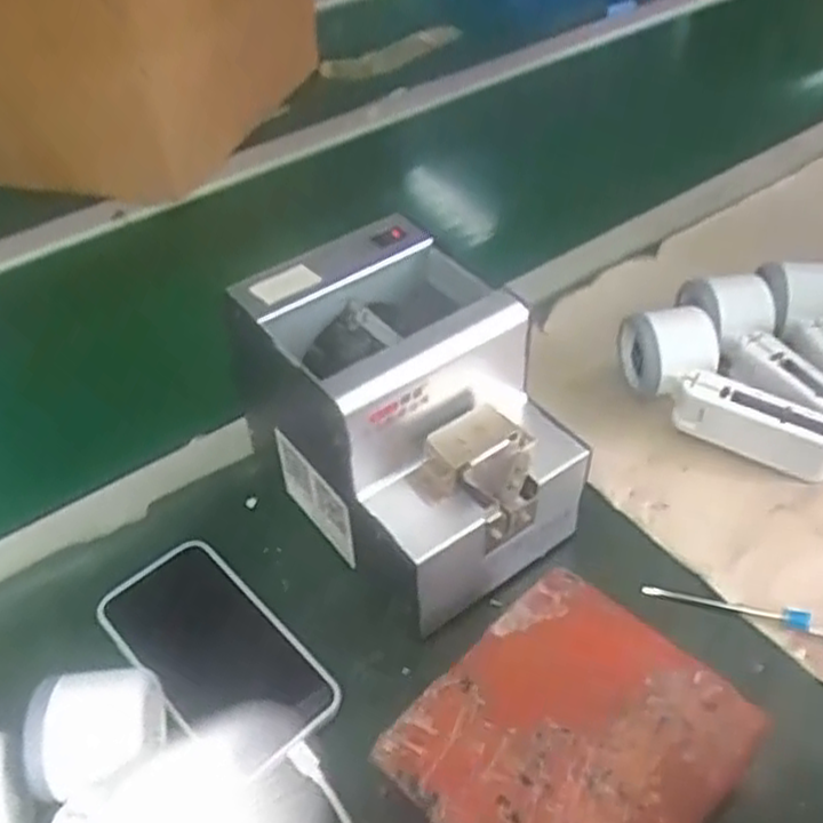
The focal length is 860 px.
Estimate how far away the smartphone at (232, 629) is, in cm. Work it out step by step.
Opposite edges: (145, 566), (305, 738)
Actual size parallel to the image plane ~ 13.1 cm
Apparent size = sqrt((305 - 145)**2 + (738 - 566)**2) = 235 px
Distance from the camera = focal length * actual size / apparent size = 860 * 13.1 / 235 = 47.9 cm
